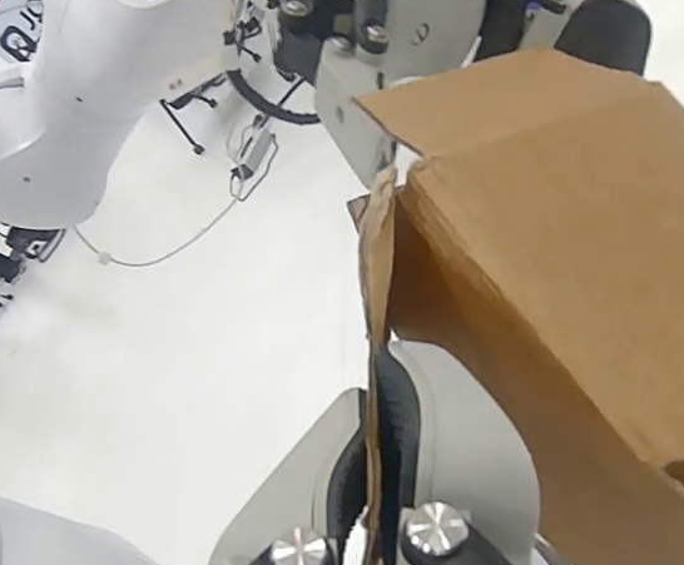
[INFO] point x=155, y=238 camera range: 3.37 m
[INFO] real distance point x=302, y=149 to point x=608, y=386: 2.67 m
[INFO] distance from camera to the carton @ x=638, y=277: 0.12 m
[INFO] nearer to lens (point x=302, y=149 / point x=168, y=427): point x=168, y=427
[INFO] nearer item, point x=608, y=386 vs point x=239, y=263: point x=608, y=386
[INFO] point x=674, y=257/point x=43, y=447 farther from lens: point x=43, y=447
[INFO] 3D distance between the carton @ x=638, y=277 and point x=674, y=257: 0.01 m
